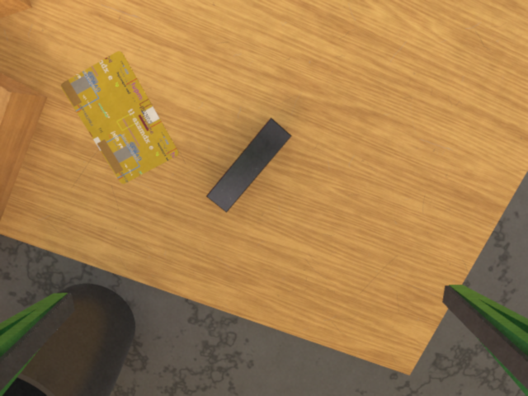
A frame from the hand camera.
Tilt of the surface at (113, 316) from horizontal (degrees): 83
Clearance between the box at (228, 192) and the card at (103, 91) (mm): 37
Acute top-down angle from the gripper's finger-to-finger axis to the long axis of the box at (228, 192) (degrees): 49
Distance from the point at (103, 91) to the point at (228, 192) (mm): 123
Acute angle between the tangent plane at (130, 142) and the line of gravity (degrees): 90
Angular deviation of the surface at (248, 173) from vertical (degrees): 90
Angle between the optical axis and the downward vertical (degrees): 12
